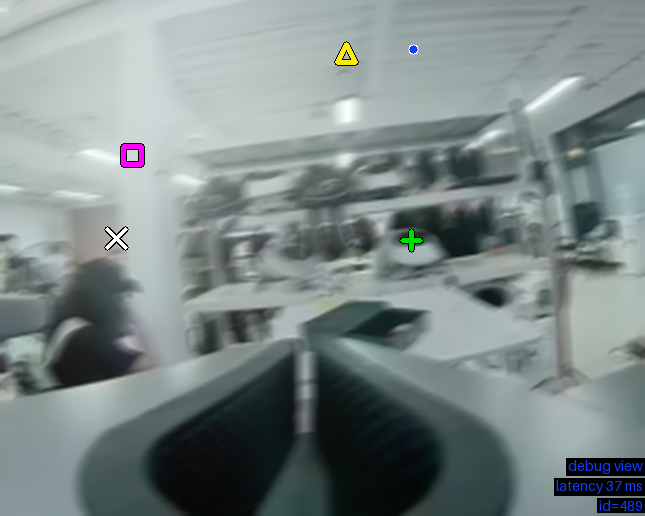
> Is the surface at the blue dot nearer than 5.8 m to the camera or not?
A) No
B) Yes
B
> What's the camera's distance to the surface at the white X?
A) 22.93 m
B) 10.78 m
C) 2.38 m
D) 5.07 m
D
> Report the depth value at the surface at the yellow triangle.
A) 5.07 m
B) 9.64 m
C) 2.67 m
C
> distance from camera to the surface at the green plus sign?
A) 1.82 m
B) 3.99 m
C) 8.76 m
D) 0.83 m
A
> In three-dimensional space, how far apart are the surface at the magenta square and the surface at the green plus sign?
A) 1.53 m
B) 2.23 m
A
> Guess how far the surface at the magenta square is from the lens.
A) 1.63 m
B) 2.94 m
A
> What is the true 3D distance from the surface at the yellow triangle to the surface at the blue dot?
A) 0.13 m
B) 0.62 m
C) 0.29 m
B
